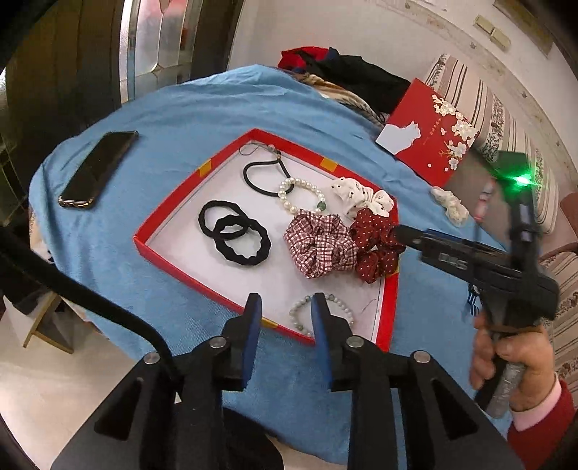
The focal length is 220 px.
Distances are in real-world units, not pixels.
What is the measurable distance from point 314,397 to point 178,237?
0.669 feet

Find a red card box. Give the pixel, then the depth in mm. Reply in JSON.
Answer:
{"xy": [429, 144], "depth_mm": 454}

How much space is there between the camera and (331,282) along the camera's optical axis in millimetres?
232

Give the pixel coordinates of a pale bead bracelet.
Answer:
(341, 305)

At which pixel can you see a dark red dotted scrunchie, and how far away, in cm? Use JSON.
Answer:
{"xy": [375, 246], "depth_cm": 24.1}

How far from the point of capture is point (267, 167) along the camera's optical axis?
1.008 ft

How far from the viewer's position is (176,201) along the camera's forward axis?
0.214 metres

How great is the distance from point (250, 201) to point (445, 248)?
21.3 cm

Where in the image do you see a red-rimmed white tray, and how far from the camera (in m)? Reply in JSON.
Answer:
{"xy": [170, 203], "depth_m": 0.205}

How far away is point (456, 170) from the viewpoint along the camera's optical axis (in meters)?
0.519

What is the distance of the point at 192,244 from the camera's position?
0.207 m

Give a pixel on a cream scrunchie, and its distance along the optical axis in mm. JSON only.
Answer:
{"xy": [449, 204], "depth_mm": 420}

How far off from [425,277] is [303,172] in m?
0.252

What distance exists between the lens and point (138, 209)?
21.3cm

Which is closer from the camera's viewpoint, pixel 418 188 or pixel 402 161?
pixel 418 188

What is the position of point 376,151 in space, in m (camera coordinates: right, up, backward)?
(0.215, 0.220, -0.478)

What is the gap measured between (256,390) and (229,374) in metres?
0.125

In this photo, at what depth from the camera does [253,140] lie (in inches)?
13.10

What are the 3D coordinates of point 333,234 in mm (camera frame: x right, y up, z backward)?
(50, 8, -239)

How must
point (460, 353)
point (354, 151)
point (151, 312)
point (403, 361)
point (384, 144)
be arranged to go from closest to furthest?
point (403, 361) → point (151, 312) → point (460, 353) → point (354, 151) → point (384, 144)

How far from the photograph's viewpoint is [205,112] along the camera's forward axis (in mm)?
356

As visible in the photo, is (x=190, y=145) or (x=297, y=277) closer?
(x=297, y=277)

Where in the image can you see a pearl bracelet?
[301,195]
